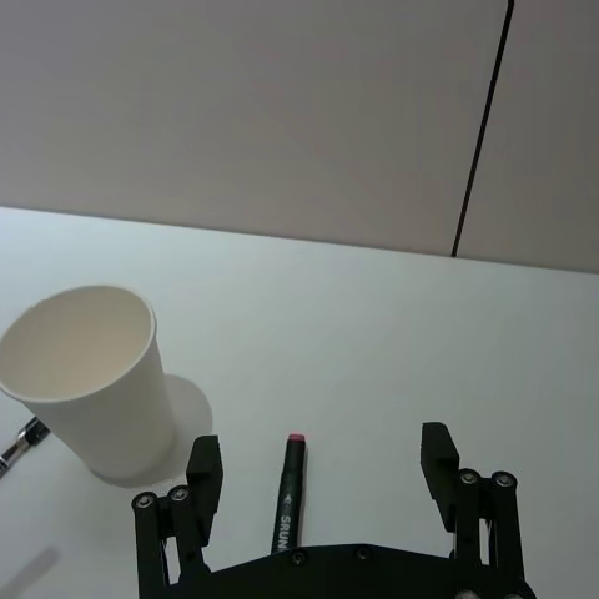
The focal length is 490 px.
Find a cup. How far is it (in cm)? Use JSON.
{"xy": [77, 358], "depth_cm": 31.8}
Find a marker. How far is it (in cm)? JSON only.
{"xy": [291, 487], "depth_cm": 31.6}
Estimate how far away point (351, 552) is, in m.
0.115
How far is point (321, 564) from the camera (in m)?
0.112
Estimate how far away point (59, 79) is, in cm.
44.0
